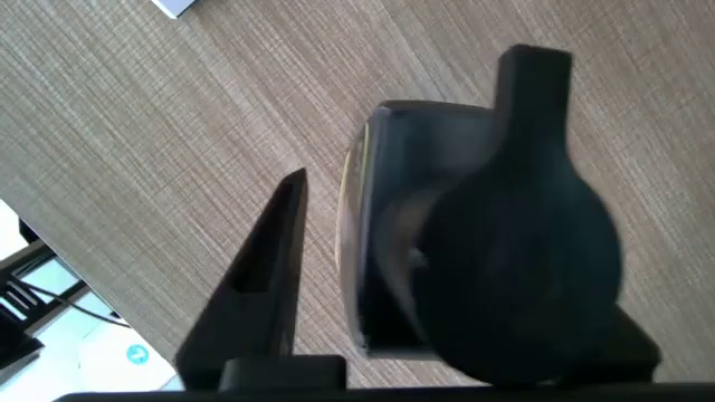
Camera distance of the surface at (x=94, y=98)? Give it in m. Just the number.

0.174

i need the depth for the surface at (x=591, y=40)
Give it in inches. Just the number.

6.9

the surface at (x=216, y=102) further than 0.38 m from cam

No.

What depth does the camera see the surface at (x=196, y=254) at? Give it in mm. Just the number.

188

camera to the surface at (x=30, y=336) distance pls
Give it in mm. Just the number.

547

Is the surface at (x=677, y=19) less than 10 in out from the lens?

Yes.

